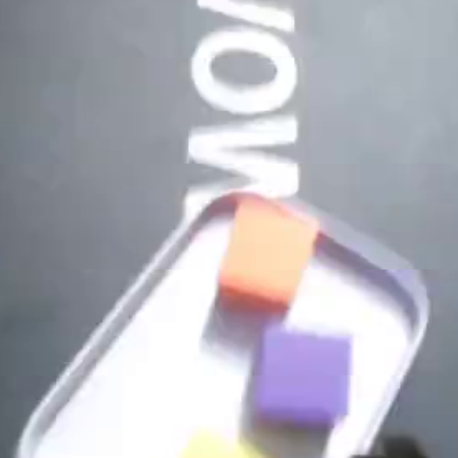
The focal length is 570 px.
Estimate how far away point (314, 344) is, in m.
0.15
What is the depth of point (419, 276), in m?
0.19
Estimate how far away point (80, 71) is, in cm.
19.1
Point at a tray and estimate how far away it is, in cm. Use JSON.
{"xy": [159, 374], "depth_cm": 16.1}
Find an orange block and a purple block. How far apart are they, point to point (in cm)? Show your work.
Orange block: at (271, 242), depth ≈ 16.3 cm
Purple block: at (301, 372), depth ≈ 15.0 cm
Offset in the image plane ≈ 3.5 cm
Depth offset = 16.3 − 15.0 = 1.3 cm
Total distance = √(offset in the image plane² + depth offset²) = √(3.5² + 1.3²) = 3.7 cm
